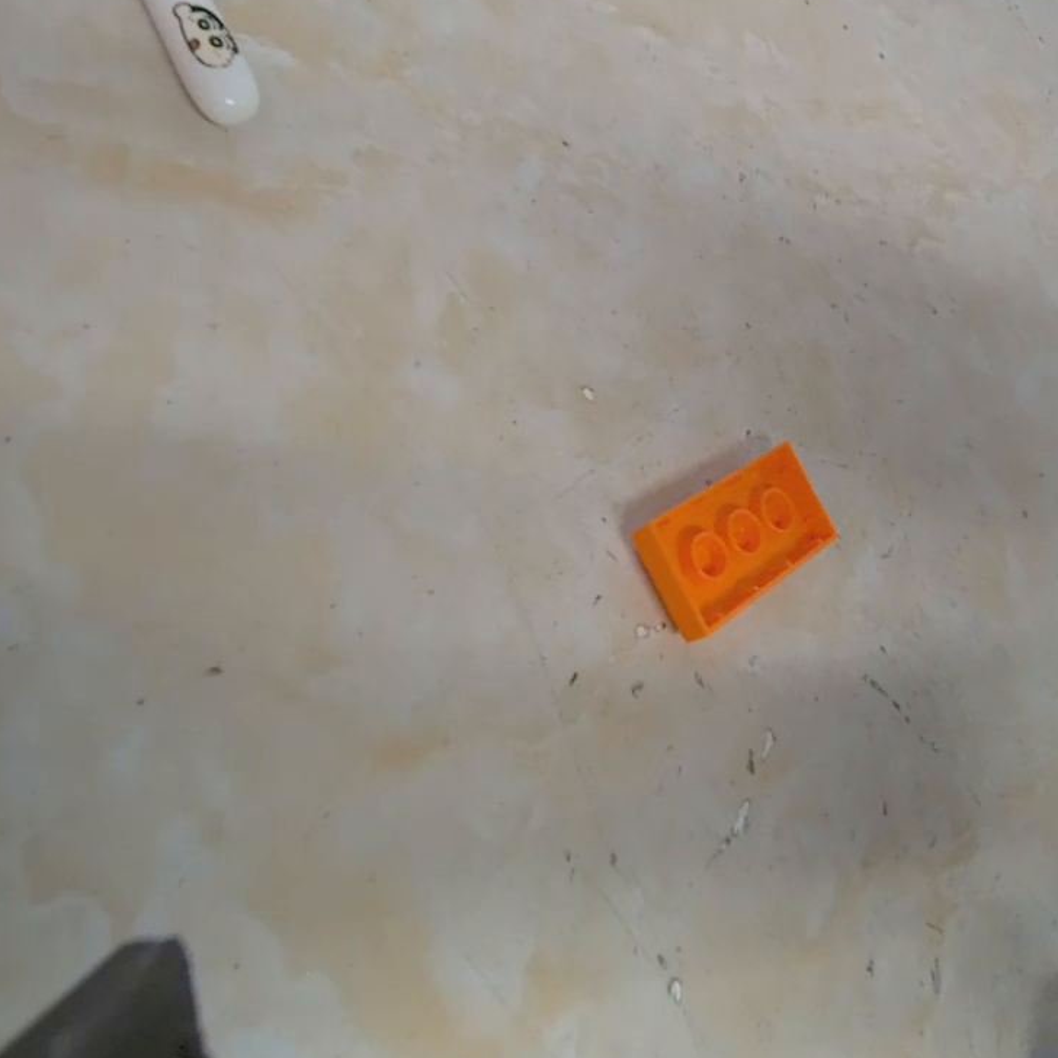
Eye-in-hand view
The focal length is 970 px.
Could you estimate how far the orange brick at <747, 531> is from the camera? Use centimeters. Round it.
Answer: That's 28 centimeters.
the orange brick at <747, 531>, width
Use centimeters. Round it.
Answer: My estimate is 3 centimeters.
